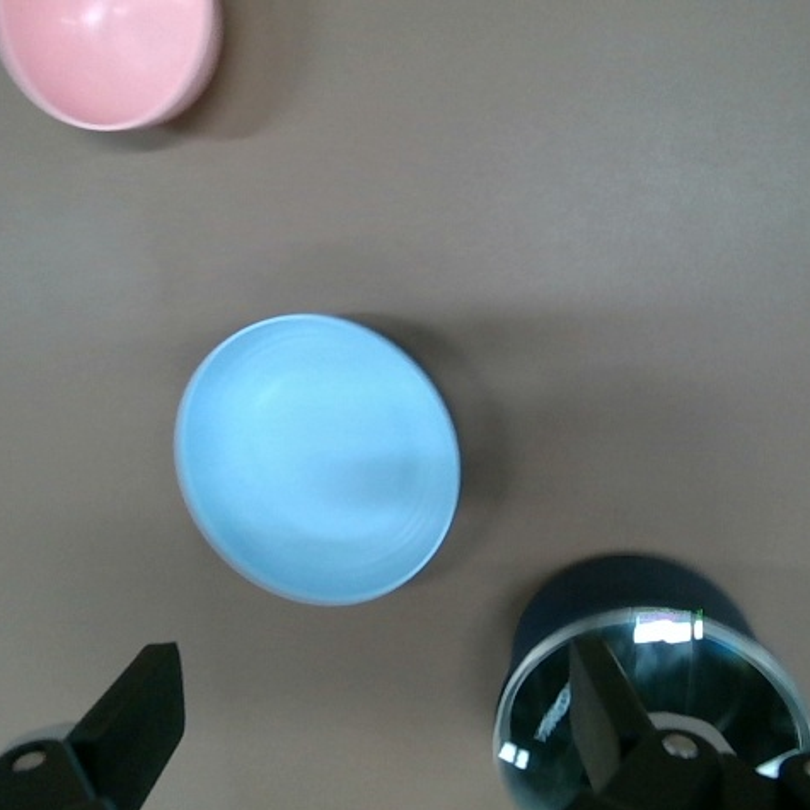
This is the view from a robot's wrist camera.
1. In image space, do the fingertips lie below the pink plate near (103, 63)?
Yes.
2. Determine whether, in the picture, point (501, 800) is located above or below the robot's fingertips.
Point (501, 800) appears below the robot's fingertips in the picture.
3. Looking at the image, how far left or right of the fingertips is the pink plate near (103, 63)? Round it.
Lining my fingers up with the pink plate near (103, 63) takes a sideways move of 0.19 metres left.
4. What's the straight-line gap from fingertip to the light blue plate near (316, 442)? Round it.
The gap from the gripper tips to the light blue plate near (316, 442) is around 0.31 metres.
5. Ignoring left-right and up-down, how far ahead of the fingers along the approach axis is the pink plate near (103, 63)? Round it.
The fingertips would draw level with the pink plate near (103, 63) after a forward move of 0.29 metres.
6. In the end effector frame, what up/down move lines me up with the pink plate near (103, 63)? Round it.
In the tool frame, the pink plate near (103, 63)'s up/down displacement from the approach line is 0.25 metres up.
